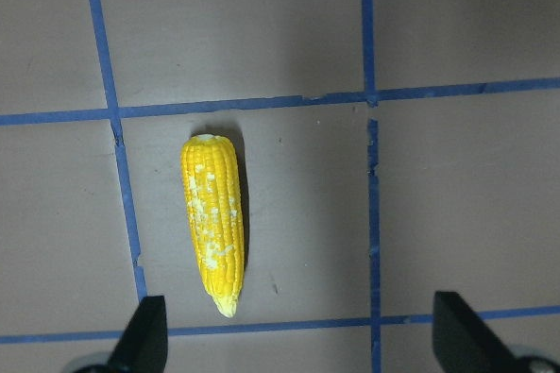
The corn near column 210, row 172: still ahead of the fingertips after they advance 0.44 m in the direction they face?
no
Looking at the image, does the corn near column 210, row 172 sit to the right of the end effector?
no
